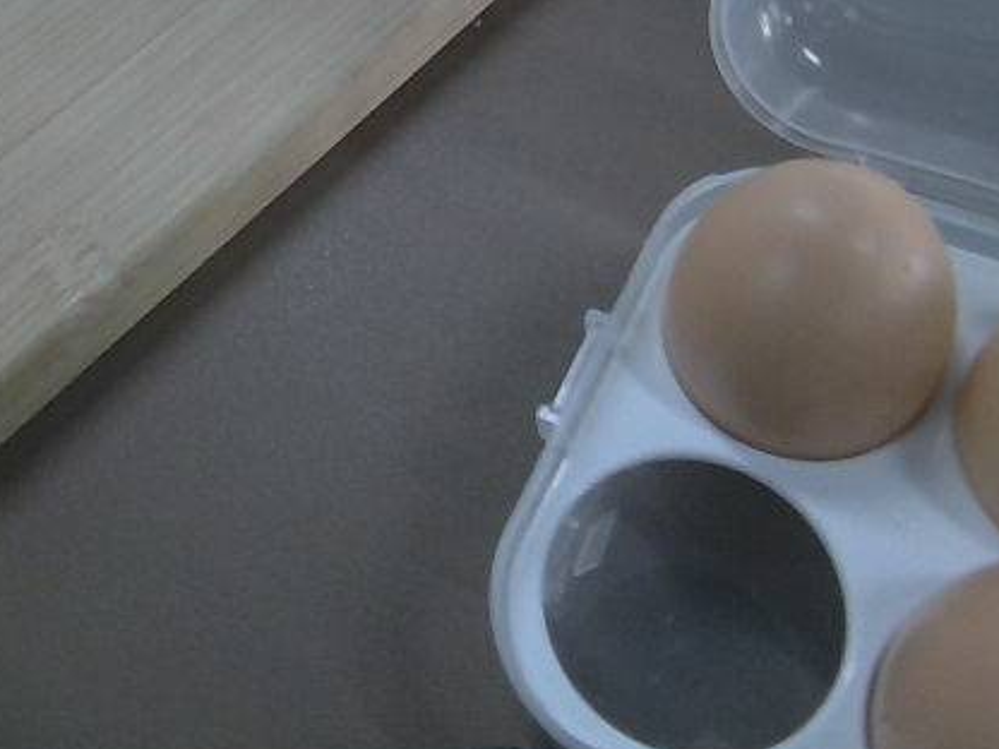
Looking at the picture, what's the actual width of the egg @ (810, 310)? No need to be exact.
around 4 centimeters
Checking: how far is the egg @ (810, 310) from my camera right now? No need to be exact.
around 16 centimeters
